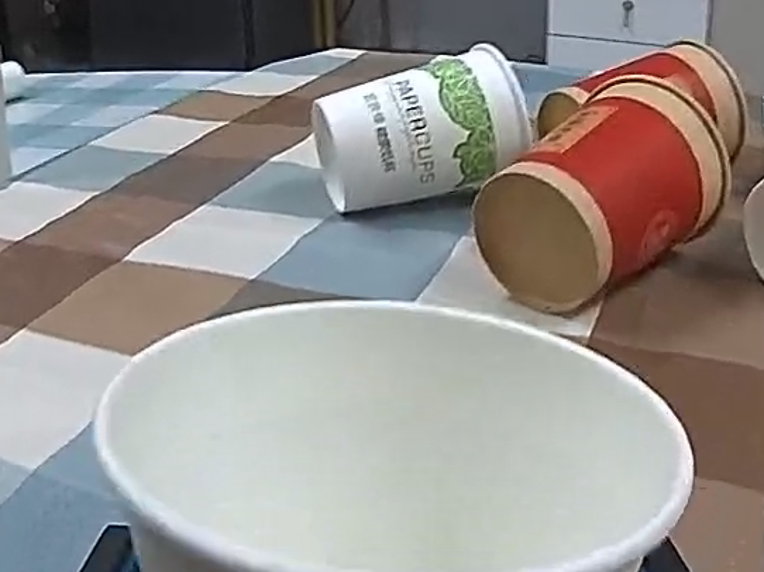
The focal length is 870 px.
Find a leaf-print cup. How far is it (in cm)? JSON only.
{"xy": [443, 126], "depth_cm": 36.0}
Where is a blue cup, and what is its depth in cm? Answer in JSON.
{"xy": [396, 520], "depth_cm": 13.1}
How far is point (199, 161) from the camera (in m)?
0.474
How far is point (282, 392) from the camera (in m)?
0.123
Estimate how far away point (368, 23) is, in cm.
234.9
